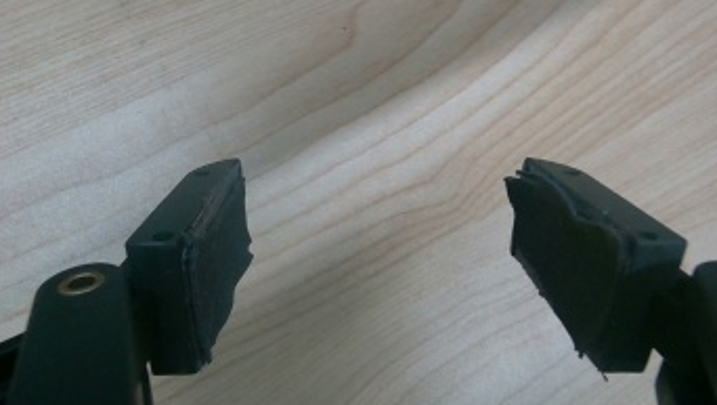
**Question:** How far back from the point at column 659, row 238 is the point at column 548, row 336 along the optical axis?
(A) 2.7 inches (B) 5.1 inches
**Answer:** A

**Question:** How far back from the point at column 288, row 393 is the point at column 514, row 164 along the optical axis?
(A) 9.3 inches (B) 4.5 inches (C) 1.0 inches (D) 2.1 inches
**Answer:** C

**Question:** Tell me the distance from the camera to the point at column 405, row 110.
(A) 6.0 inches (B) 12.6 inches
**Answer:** A

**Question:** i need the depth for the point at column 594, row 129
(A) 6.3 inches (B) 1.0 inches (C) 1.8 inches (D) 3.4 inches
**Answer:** A

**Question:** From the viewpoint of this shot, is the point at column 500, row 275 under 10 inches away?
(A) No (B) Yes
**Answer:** B

